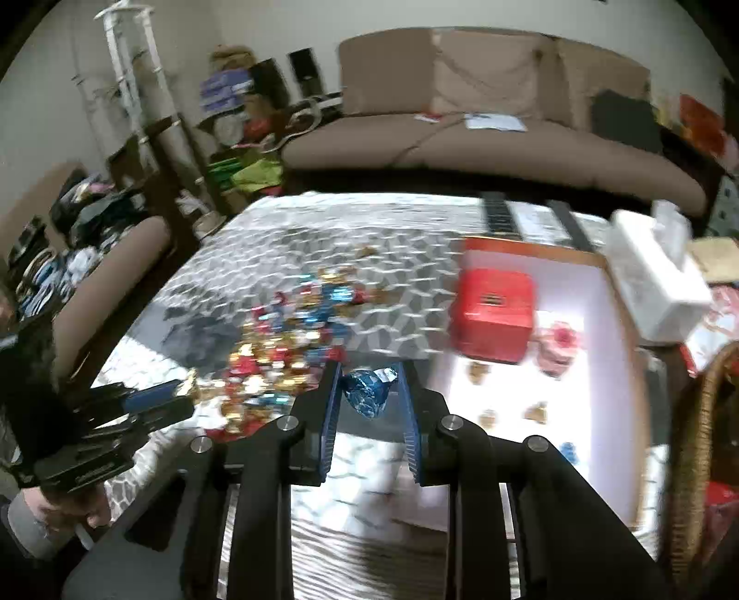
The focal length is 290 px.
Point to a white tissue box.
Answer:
[655,281]

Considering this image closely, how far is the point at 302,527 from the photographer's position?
184 mm

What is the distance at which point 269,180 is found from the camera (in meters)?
1.322

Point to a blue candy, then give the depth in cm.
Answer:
[369,393], 11.4 cm

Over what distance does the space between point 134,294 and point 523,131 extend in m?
1.484

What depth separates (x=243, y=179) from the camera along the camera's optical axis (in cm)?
132.4

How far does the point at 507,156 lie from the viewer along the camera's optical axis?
0.743 m

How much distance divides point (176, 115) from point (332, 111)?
0.834 m

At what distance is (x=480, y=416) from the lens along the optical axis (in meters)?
0.232

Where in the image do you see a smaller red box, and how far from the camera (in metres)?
(494, 314), 0.232 metres

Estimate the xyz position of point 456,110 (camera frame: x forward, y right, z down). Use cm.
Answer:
(105.5, 40.7, -85.7)

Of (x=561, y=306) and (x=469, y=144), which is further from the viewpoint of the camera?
(x=469, y=144)

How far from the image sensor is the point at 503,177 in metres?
0.797

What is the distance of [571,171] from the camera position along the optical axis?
2.238ft

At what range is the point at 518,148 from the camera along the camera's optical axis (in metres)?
0.726

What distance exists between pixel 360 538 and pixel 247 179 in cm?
154.3

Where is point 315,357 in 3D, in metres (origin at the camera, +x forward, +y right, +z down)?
(0.300, -0.056, 0.064)

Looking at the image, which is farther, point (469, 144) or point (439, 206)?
point (469, 144)

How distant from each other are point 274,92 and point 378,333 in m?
1.901

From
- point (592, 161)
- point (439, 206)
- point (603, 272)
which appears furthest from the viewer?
point (592, 161)
